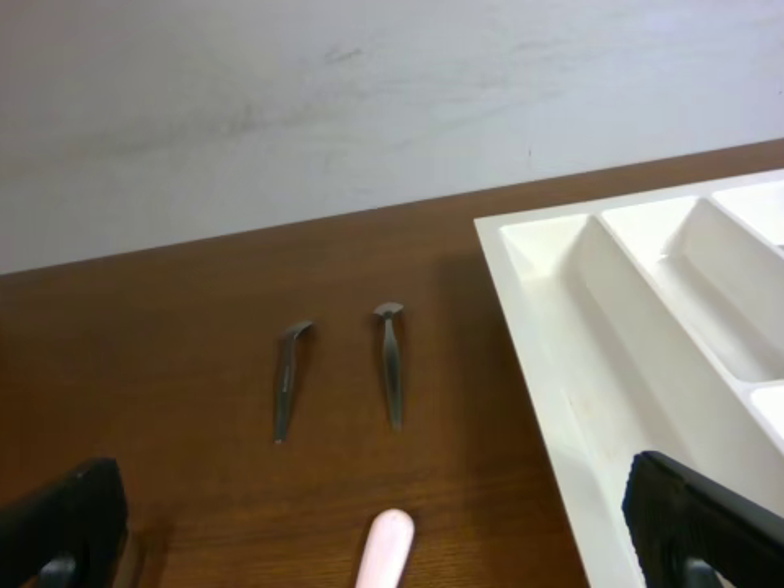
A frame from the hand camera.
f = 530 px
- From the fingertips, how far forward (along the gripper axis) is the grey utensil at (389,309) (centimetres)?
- 31.2 centimetres.
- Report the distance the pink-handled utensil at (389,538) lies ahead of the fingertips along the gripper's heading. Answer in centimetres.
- 10.8 centimetres.
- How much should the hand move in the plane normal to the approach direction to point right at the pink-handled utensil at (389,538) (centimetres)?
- 0.5 centimetres right; 14.7 centimetres down.
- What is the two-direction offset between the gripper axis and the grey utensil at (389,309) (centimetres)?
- 0.8 centimetres right; 12.8 centimetres down.
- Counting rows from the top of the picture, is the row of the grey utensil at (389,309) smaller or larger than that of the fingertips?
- Smaller.
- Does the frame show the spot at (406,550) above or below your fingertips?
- Below.
